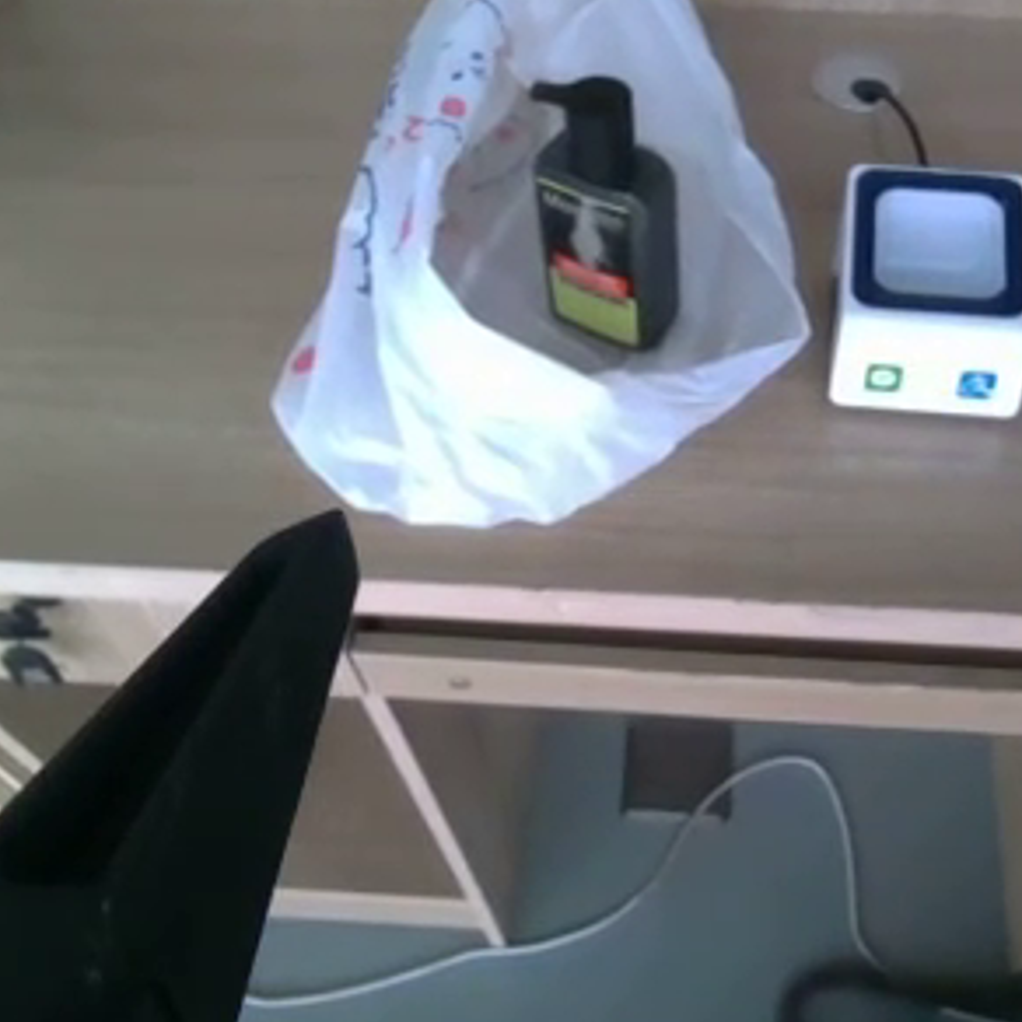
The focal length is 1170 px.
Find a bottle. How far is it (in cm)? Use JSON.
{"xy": [600, 173], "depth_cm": 52.1}
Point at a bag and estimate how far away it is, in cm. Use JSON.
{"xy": [467, 414], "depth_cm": 47.1}
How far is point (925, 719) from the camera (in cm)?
63.4
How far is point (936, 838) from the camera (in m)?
1.195
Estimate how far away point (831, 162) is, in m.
0.695
